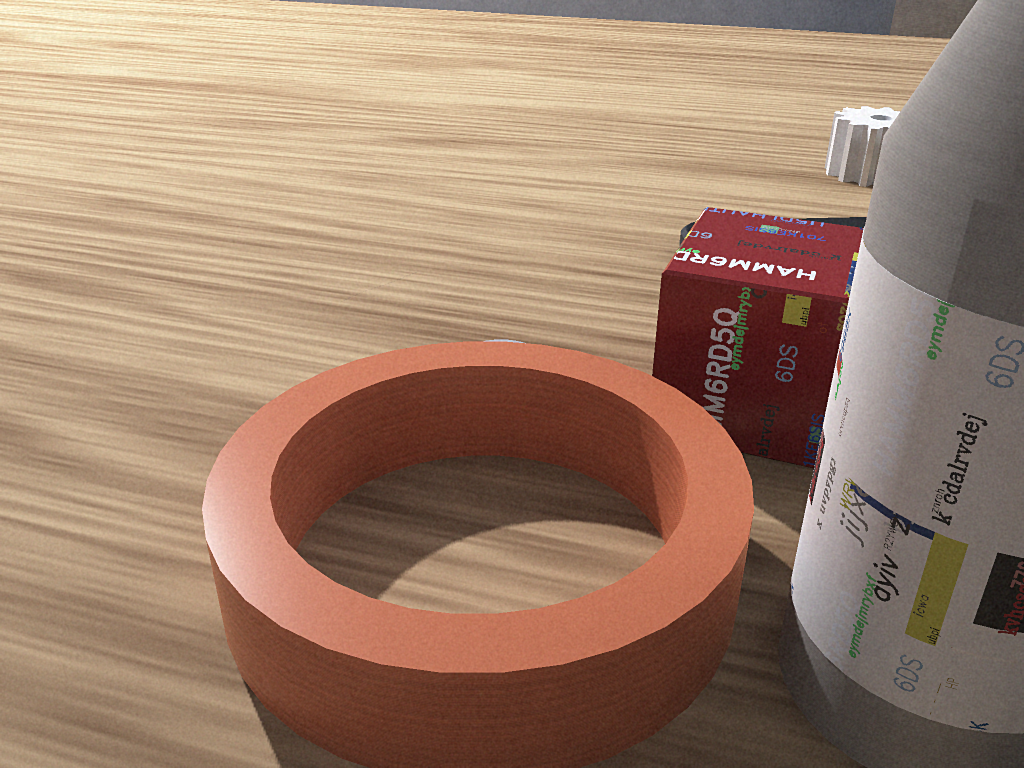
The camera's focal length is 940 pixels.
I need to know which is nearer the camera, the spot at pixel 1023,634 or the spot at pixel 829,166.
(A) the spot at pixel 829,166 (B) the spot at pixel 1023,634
B
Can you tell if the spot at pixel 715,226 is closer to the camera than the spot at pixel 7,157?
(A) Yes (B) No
A
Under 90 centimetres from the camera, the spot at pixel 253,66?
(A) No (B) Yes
B
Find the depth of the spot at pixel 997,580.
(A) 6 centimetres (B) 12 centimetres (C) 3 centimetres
B
